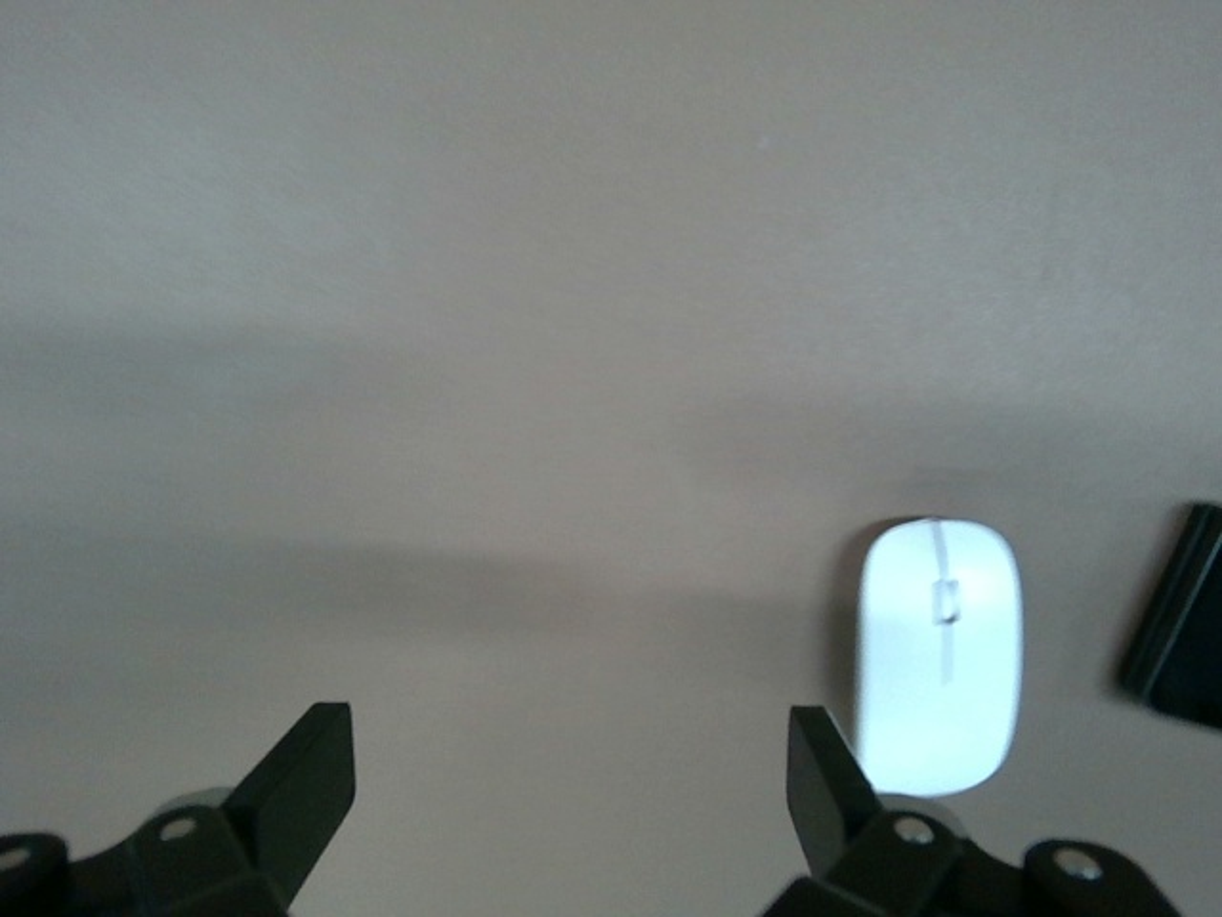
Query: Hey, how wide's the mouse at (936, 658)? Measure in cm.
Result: 5.7 cm.
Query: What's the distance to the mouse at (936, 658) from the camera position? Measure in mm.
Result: 258 mm.
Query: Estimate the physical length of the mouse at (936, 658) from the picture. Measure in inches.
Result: 4.1 in.
